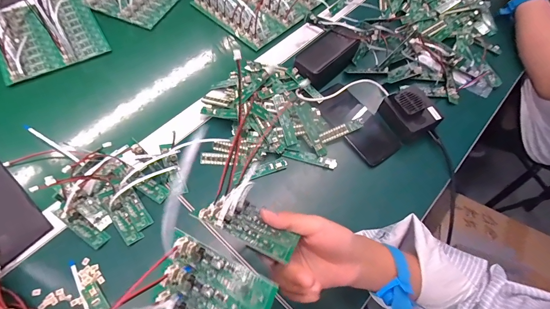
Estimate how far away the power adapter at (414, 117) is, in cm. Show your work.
Endpoints: (389, 95), (420, 135)
True size ≈ 8.4 cm
Size in pixels = √((420 - 389)² + (135 - 95)²) = 51 px
Focal length ≈ 300 px
Depth = focal length × true size / size in pixels = 300 × 8.4 / 51 = 49.4 cm
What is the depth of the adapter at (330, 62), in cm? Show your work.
Endpoints: (302, 76), (356, 33)
True size ≈ 12.4 cm
Size in pixels = √((356 - 302)² + (76 - 33)²) = 69 px
Depth = focal length × true size / size in pixels = 300 × 12.4 / 69 = 53.9 cm
